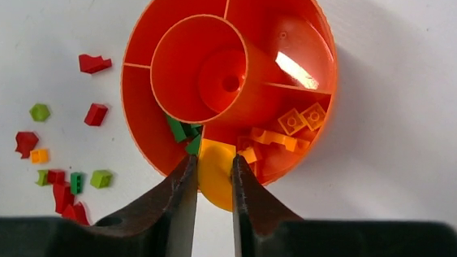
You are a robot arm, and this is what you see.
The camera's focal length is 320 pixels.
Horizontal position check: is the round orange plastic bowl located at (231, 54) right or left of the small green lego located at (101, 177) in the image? Right
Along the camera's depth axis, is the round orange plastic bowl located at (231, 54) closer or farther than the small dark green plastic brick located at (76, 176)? Closer
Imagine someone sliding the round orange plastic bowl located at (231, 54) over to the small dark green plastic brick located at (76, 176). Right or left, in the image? Left
